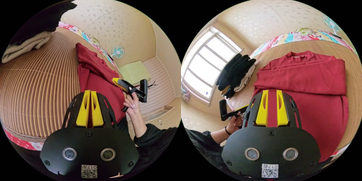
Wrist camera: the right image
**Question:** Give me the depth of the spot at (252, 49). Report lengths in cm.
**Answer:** Around 133.4cm.

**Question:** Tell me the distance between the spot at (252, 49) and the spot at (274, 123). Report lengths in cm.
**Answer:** Around 201.5cm.

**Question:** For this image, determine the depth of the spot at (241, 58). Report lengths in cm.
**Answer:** Around 40.2cm.

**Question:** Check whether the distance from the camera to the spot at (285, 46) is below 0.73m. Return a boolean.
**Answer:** True

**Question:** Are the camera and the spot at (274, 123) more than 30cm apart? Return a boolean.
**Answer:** False

